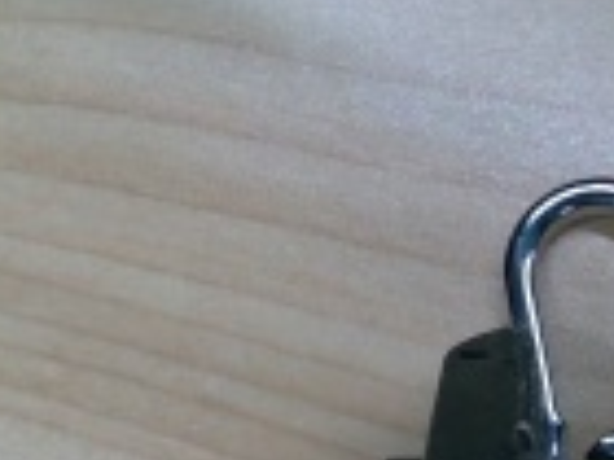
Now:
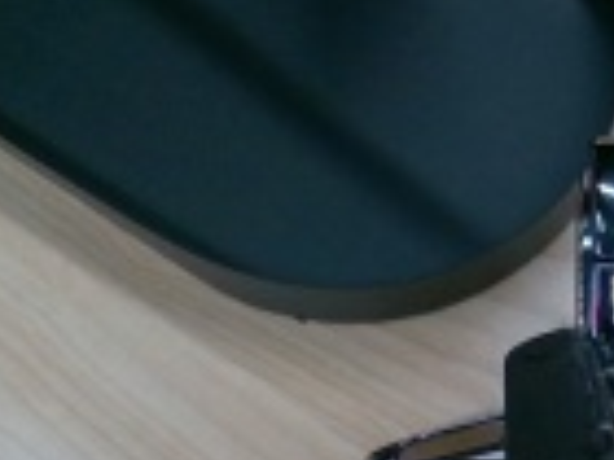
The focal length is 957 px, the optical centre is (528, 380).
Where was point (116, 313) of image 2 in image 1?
out of view
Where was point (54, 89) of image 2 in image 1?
out of view
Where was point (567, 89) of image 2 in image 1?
out of view
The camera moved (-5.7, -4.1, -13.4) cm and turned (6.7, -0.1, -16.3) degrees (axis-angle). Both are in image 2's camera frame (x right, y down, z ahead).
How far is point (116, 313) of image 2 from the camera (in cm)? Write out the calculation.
Same point in image 1: out of view, so can't triangulate
Depth by eye ≈ 25.6 cm
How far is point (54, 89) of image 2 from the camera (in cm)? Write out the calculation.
Same point in image 1: out of view, so can't triangulate
Depth by eye ≈ 26.8 cm
